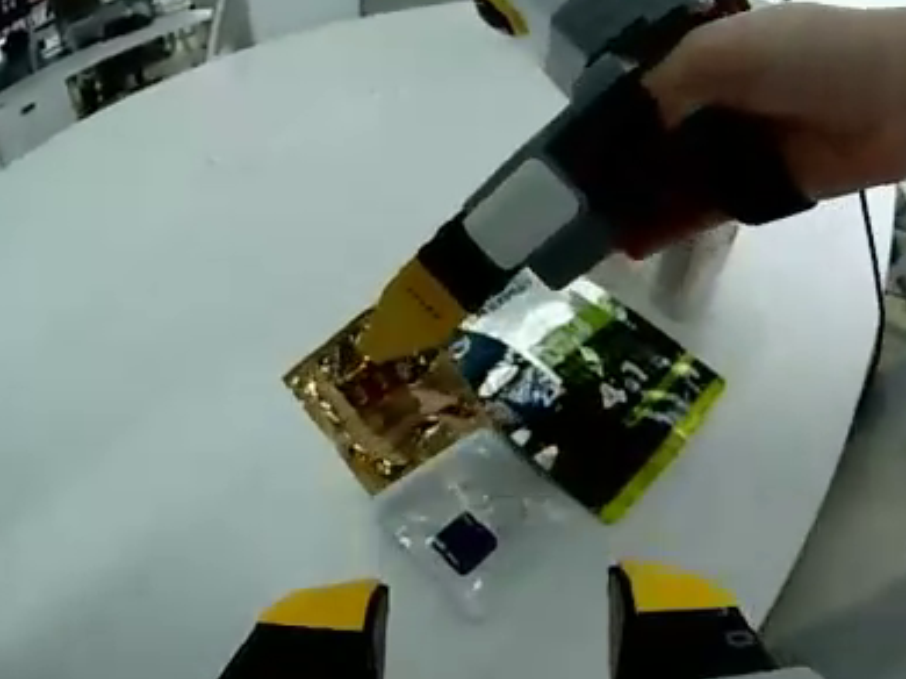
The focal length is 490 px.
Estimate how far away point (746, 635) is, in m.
0.067
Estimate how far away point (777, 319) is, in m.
0.296
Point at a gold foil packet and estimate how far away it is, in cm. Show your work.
Position in the image: (389, 415)
Edges: (339, 332), (433, 457)
Size in the image = sqrt((433 - 339)^2 + (457 - 332)^2) = 156 px
Physical size ≈ 6.3 cm
Depth = focal length * physical size / size in the image = 490 * 6.3 / 156 = 19.8 cm
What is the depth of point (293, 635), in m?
0.075
